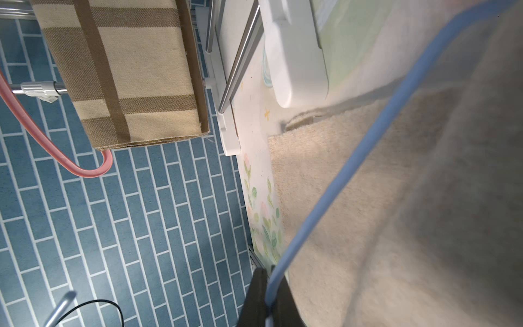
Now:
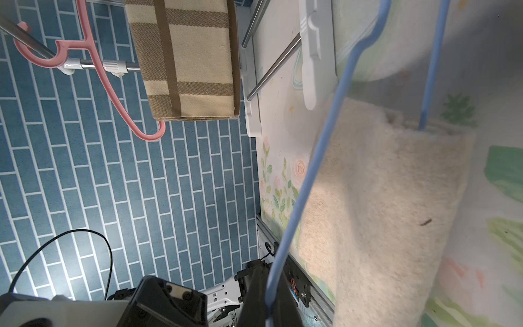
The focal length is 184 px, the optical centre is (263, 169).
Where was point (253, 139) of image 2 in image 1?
[234, 157]
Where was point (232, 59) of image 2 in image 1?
[190, 64]
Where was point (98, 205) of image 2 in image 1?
[40, 266]
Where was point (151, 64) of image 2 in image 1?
[80, 80]
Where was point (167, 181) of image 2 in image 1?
[131, 221]
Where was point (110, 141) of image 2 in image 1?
[52, 182]
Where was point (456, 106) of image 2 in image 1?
out of view
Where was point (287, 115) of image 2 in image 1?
[263, 124]
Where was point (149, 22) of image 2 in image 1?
[69, 26]
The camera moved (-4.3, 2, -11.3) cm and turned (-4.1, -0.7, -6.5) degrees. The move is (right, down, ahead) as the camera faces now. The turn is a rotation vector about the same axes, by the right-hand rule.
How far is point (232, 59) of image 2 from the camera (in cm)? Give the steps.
Same point in image 1: (190, 64)
Lens distortion: small, but non-square pixels can throw off triangulation
Depth ≈ 49.8 cm
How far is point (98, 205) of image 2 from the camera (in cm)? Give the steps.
Same point in image 1: (40, 266)
Lens distortion: small, but non-square pixels can throw off triangulation
Depth ≈ 60.5 cm
